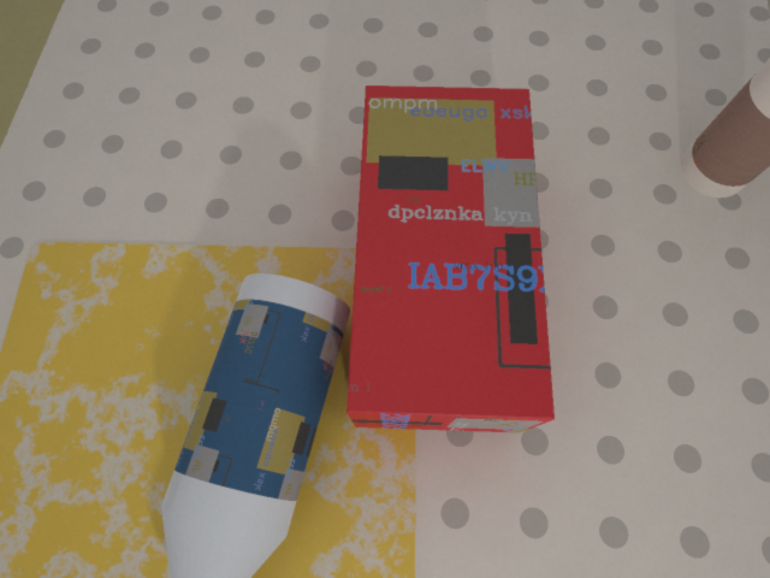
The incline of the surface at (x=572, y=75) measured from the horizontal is 0 deg.
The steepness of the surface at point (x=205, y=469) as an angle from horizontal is 16 deg.
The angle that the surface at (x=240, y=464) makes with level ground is 12 deg.
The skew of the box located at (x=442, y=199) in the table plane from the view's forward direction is 3 deg.
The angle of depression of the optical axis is 70 deg.
